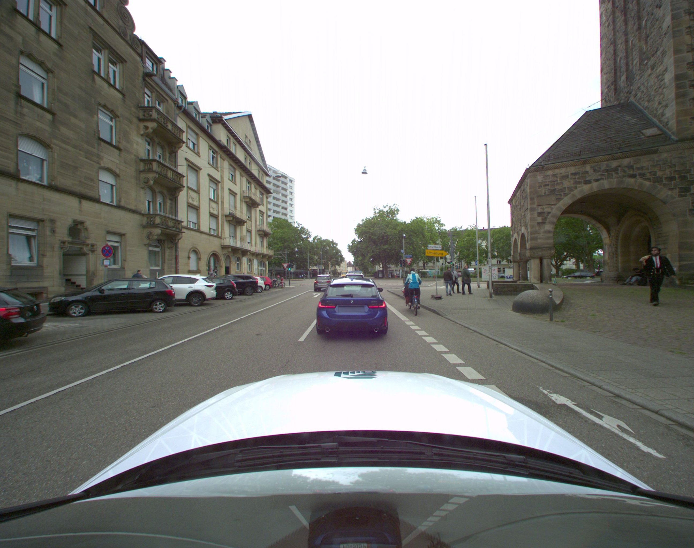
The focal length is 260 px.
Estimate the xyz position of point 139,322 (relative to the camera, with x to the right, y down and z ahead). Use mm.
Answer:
(-7726, 1793, 9449)

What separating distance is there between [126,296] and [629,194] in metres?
23.5

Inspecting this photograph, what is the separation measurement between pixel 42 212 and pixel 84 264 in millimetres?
3299

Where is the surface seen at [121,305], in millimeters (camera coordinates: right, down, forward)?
(-9440, 1336, 10621)

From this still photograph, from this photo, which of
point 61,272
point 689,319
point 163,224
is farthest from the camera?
point 163,224

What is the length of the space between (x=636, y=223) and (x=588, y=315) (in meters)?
12.6

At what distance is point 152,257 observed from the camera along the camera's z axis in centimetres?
1959

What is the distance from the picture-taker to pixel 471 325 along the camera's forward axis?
7496 millimetres

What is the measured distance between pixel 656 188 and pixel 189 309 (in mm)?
22468

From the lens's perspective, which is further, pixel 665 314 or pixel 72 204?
pixel 72 204

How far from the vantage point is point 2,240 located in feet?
34.7

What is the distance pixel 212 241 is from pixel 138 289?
17003 mm

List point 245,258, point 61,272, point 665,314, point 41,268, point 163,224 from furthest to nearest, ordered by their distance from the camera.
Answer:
point 245,258 → point 163,224 → point 61,272 → point 41,268 → point 665,314

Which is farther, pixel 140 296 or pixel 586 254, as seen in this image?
pixel 586 254

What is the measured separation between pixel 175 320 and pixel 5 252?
810 cm

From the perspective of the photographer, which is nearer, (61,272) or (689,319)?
(689,319)

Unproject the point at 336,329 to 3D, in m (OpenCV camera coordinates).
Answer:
(-0.34, 1.26, 5.78)

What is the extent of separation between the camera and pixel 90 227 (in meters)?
14.2

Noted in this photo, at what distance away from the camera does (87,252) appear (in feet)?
46.4

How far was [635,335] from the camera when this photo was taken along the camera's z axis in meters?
5.70

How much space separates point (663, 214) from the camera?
12.1 m

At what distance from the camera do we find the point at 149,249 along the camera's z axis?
734 inches

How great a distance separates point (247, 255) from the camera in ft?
116
